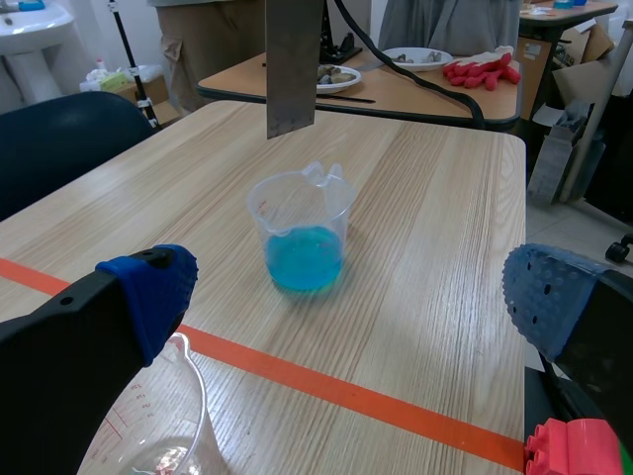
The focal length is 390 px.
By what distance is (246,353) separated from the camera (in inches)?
12.48

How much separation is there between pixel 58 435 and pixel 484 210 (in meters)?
0.47

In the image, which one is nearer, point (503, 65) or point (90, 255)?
point (90, 255)

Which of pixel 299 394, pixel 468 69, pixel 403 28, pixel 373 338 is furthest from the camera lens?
pixel 403 28

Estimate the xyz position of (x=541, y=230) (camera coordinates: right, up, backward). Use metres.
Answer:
(0.959, 0.066, -1.666)

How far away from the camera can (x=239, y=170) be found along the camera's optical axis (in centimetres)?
56.4

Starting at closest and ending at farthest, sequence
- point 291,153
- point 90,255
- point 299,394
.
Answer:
point 299,394, point 90,255, point 291,153

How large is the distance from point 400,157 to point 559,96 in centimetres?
169.6

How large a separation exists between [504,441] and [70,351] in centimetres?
27.3

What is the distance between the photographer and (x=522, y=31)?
1.51m

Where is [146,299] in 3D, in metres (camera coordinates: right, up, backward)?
(-0.041, -0.013, -0.092)

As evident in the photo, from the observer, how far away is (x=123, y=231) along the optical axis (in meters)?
0.46

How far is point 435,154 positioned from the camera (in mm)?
583

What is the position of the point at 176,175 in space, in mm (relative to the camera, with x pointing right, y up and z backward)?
(-206, 101, -560)

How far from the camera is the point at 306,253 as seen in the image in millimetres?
336

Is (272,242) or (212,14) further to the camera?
(212,14)

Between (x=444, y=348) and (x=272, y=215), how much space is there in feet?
0.65

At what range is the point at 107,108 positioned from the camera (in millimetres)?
661

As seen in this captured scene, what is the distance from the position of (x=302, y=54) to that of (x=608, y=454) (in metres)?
0.29

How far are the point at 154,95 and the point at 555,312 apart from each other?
2.45m

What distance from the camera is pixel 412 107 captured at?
0.73 meters

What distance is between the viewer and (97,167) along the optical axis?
58.7 centimetres

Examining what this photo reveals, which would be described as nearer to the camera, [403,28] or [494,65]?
[494,65]
